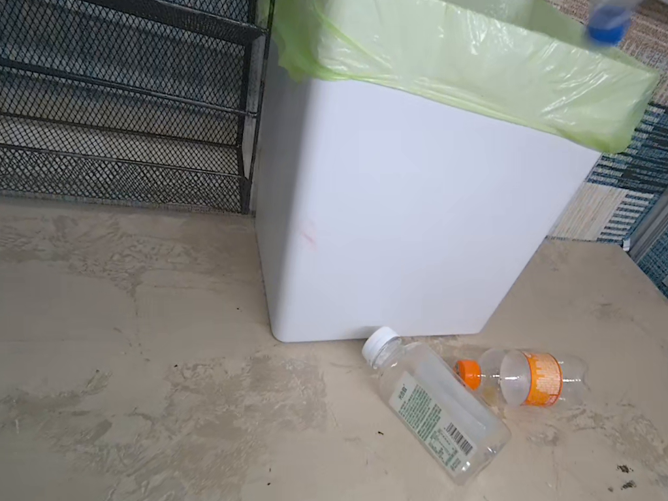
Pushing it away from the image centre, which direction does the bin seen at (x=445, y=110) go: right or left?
right
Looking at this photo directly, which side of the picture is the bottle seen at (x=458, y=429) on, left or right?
right
